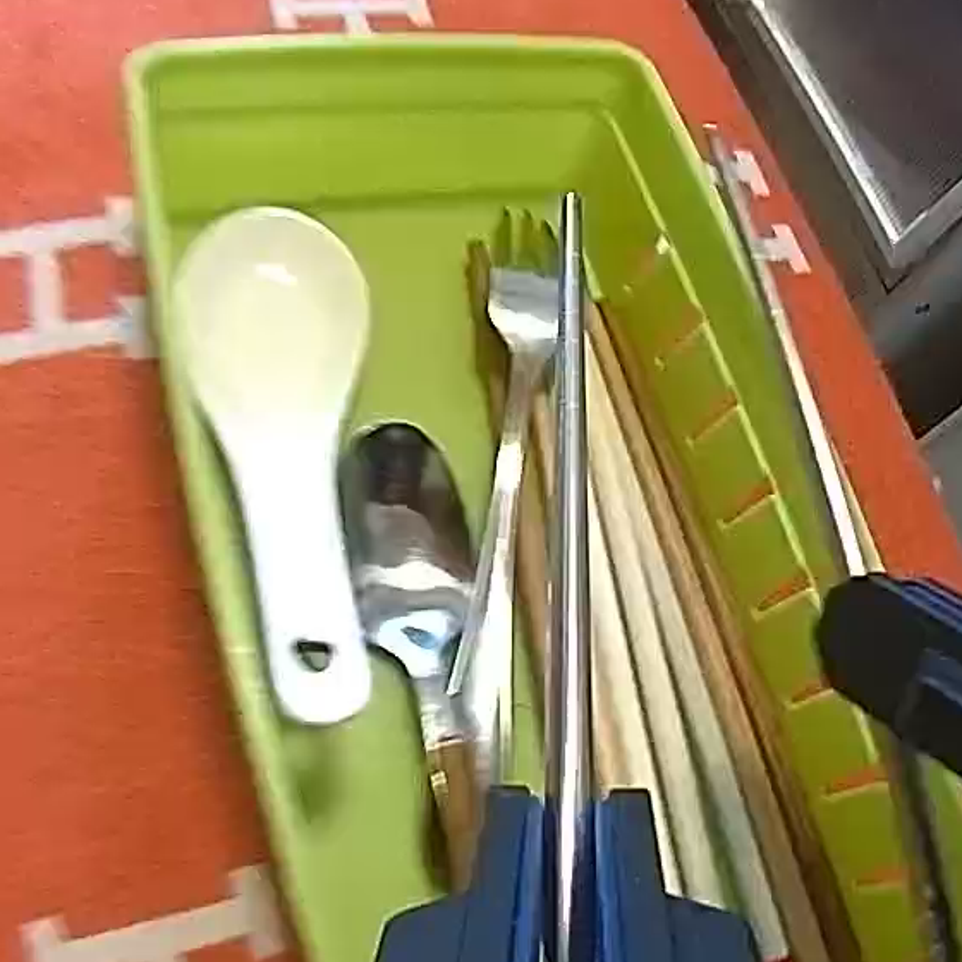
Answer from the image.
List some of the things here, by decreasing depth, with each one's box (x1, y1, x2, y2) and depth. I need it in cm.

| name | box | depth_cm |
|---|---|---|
| metal fork | [447, 211, 562, 792] | 22.2 |
| white spoon | [168, 208, 371, 725] | 20.5 |
| metal spoon | [340, 423, 481, 886] | 19.4 |

